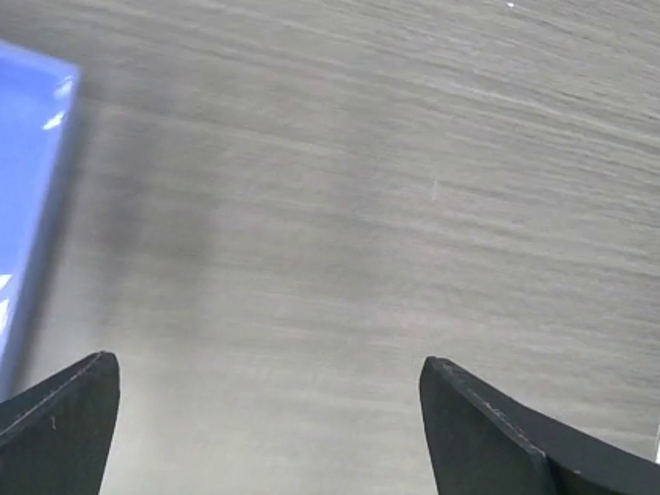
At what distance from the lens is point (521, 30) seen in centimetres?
35.1

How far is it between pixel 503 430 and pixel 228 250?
0.223 meters

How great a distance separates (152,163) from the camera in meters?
0.291

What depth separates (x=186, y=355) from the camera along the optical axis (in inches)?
11.65

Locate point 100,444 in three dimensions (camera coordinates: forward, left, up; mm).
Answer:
(127, 50, -43)

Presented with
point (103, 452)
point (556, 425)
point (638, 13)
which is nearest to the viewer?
point (556, 425)

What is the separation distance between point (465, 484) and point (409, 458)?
23.4 centimetres

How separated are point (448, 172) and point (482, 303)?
0.075 metres

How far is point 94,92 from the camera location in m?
0.283

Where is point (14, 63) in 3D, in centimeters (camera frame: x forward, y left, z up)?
(26.1, 13.8, 8.1)

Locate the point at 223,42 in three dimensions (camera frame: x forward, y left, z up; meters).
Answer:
(0.301, 0.052, 0.099)

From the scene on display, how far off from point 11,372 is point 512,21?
31.6 centimetres

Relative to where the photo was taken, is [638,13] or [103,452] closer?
[103,452]

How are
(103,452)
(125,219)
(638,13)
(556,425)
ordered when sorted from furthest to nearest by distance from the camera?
(638,13) > (125,219) > (103,452) > (556,425)

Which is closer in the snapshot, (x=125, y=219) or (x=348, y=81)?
(x=125, y=219)

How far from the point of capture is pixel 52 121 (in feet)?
0.899

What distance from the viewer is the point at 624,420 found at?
0.376 metres

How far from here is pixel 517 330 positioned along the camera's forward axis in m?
0.352

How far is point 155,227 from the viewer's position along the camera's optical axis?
0.291 metres

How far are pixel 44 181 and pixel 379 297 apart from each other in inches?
6.90

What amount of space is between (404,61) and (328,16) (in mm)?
46

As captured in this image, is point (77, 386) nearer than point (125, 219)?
Yes

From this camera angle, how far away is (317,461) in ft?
1.040
